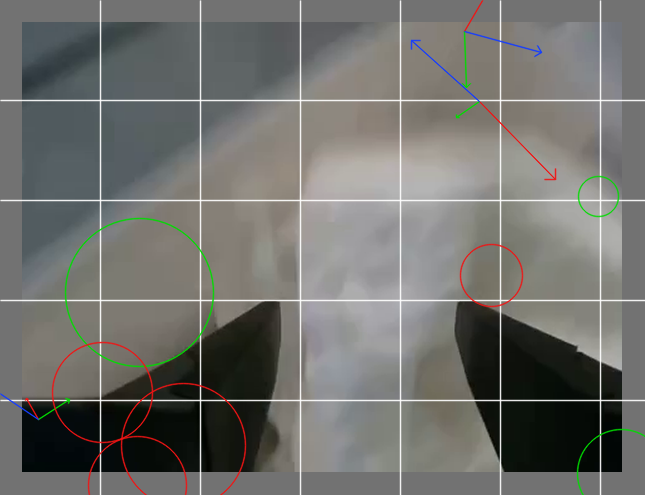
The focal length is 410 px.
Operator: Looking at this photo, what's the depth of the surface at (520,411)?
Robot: Maybe 7.5 centimeters.
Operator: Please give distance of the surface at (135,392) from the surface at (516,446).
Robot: They're about 7.0 centimeters apart.
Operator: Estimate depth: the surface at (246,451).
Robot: That's 7.9 centimeters.
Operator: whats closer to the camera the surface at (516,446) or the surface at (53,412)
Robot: It's the surface at (53,412).
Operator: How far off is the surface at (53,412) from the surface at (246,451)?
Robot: Roughly 5.1 centimeters.
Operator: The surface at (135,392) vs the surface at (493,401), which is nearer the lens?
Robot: The surface at (135,392), I think.
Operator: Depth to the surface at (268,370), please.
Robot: That's 9.2 centimeters.
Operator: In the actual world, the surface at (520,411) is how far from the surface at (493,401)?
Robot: They're about 1.0 centimeters apart.
